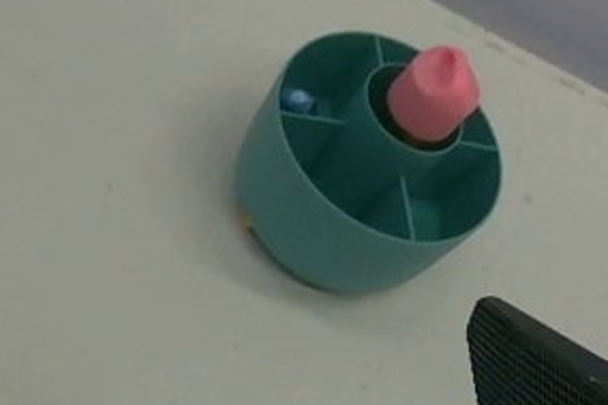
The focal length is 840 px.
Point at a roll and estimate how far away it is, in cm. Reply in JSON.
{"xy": [433, 88], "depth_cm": 43.5}
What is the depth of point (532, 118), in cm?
68.9
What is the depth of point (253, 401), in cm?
48.2
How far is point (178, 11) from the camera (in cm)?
60.7
